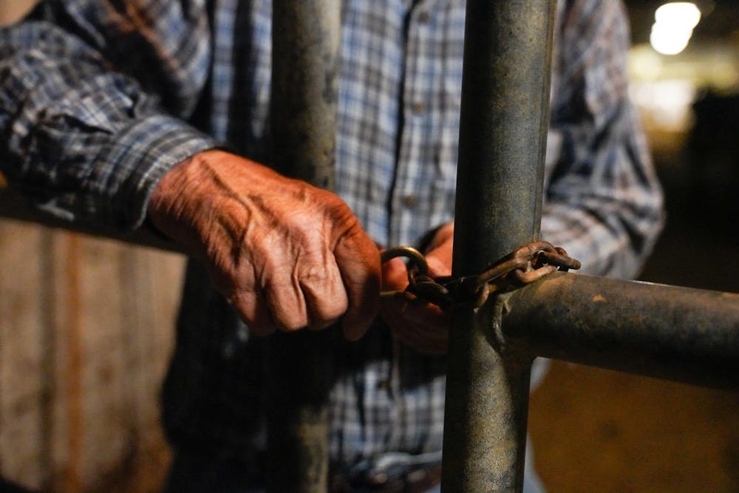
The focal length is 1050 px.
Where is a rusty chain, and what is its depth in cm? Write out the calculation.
Position in the image: (481, 284)
Edges: (380, 294), (579, 262)
Size in pixels = sqrt((579 - 380)^2 + (294 - 262)^2) = 202 px
Physical size ≈ 14.0 cm
Depth = focal length * physical size / size in pixels = 1050 * 14.0 / 202 = 72.8 cm
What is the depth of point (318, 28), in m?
0.84
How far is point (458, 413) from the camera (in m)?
0.75
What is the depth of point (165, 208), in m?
0.95
